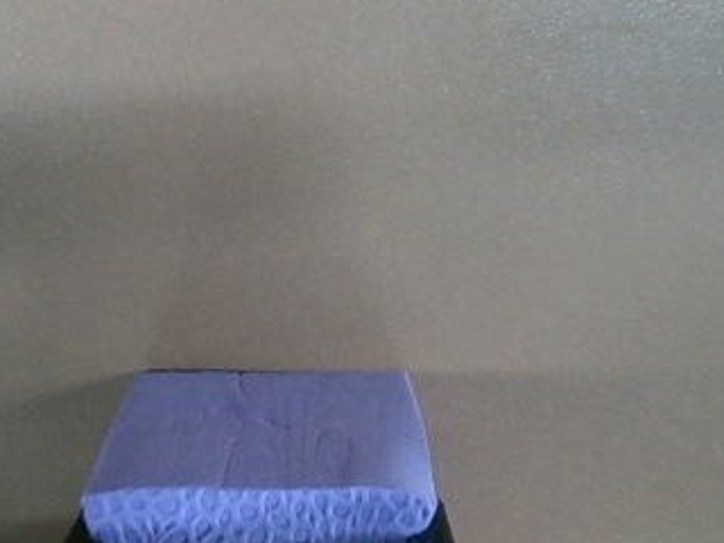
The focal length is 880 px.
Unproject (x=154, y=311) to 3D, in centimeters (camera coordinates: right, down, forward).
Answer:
(-4.5, 0.9, 19.1)

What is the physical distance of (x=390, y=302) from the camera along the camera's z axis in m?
0.192

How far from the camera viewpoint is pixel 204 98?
0.592ft

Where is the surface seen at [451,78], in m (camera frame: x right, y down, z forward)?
(0.018, -0.040, 0.181)

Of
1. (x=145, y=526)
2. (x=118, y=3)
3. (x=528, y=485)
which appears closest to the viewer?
(x=145, y=526)

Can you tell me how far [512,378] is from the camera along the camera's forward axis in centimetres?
19.8

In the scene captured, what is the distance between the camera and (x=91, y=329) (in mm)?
191

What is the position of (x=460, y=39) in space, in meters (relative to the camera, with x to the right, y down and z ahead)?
(0.020, -0.048, 0.180)

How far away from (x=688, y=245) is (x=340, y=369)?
8.0cm

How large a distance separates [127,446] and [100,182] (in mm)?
59

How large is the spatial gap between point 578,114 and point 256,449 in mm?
95

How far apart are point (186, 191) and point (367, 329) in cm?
4.9

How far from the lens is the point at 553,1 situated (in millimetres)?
179

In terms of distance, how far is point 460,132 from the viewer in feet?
0.604

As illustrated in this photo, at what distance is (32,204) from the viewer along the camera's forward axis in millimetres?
184

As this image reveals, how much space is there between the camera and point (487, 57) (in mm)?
181

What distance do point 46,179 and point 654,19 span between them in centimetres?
13.2

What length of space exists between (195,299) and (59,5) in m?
0.068

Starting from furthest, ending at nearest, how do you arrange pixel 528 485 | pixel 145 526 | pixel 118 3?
pixel 528 485 > pixel 118 3 > pixel 145 526

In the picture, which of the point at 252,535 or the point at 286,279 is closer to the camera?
the point at 252,535

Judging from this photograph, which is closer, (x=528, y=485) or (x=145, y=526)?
(x=145, y=526)

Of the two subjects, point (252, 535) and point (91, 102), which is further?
point (91, 102)

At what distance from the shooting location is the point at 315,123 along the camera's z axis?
183 millimetres
